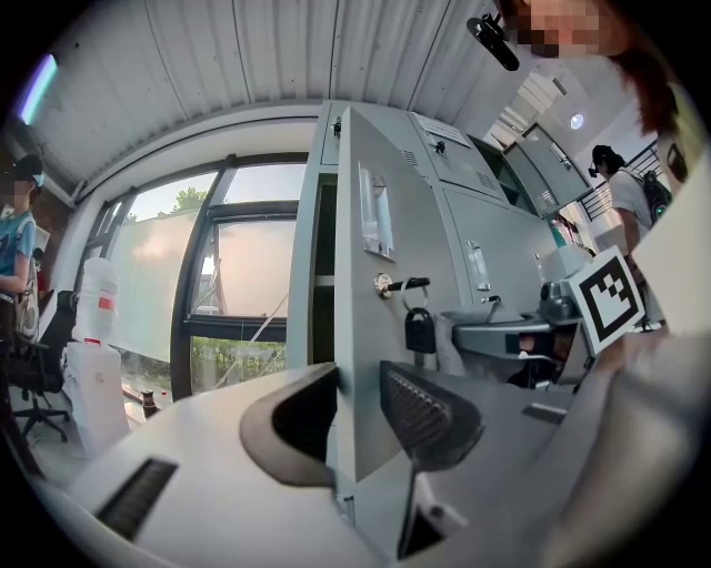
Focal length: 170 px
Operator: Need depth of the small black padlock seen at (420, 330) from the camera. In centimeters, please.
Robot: 9.5 cm
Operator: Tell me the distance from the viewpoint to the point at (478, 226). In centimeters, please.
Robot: 33.4 cm
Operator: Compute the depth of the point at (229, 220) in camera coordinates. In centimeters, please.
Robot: 103.2 cm
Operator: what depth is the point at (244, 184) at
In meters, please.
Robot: 1.175 m
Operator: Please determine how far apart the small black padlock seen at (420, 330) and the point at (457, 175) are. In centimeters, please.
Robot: 50.1 cm
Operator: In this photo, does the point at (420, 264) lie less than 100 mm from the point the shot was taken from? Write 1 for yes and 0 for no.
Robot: 0
